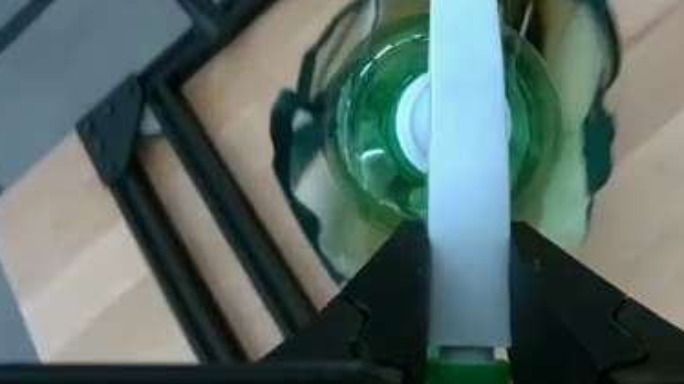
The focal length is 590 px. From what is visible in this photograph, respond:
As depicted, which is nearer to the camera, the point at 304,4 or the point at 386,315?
the point at 386,315

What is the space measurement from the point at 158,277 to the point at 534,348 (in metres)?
0.364

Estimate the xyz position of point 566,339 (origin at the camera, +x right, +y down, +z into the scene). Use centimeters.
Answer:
(2.6, 1.7, 6.8)

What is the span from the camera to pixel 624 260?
1.041ft

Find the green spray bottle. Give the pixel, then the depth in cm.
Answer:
[445,130], 10.0 cm

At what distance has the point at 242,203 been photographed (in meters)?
0.399

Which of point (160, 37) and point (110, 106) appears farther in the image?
point (160, 37)

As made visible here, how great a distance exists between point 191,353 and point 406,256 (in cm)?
34.9

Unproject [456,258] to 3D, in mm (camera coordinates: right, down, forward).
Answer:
(19, 11, 96)

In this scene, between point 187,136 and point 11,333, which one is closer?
point 187,136

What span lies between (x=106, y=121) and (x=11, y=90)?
5.299 feet

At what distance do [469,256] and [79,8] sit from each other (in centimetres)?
193.7

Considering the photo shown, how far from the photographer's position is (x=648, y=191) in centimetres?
31.7

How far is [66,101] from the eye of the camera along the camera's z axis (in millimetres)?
1733

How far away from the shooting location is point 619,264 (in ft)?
1.044

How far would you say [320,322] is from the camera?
6.9cm

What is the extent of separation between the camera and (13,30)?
187.1cm

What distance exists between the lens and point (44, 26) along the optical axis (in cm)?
182.2
